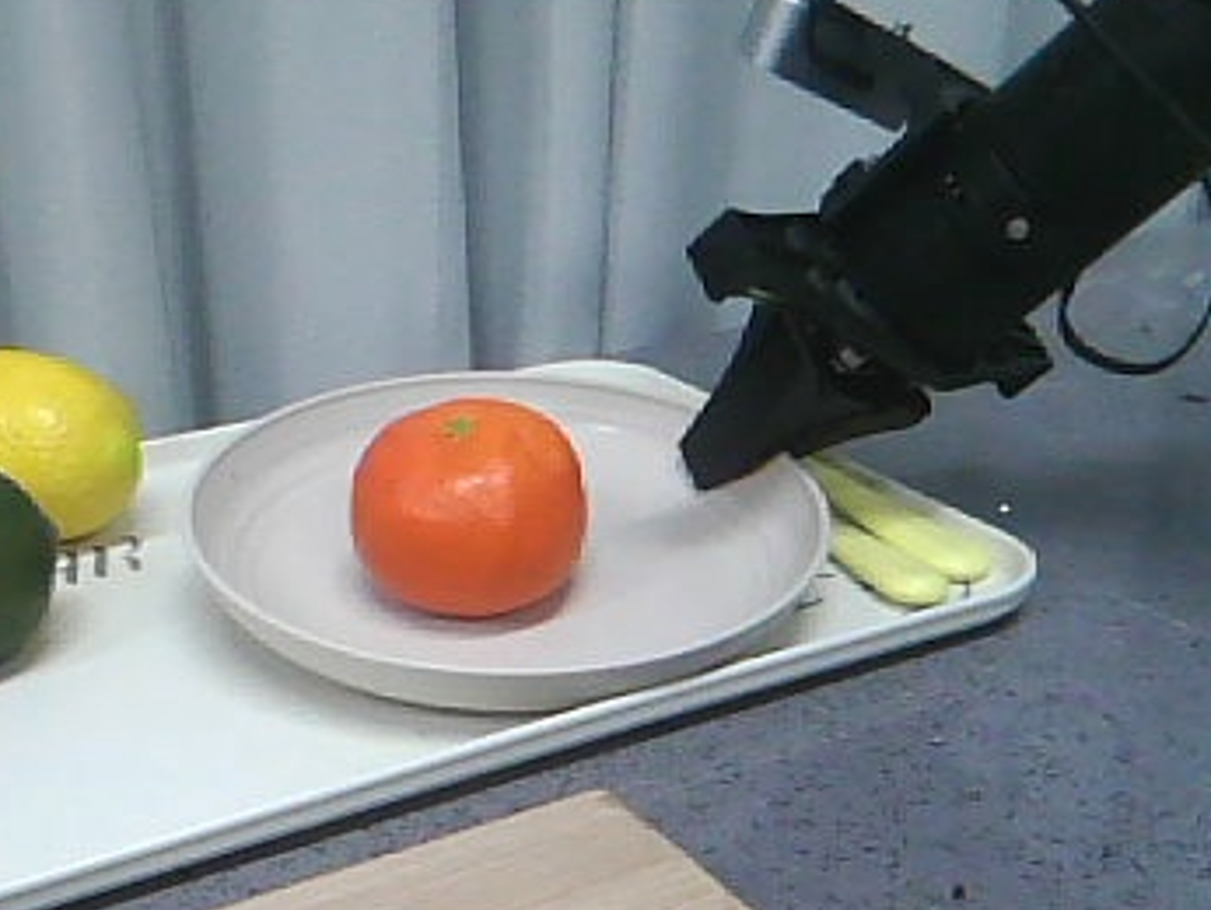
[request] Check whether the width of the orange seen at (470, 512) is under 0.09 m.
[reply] yes
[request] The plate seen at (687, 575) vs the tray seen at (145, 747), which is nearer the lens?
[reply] the tray
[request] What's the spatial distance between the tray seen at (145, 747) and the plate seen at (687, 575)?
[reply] around 0.184 m
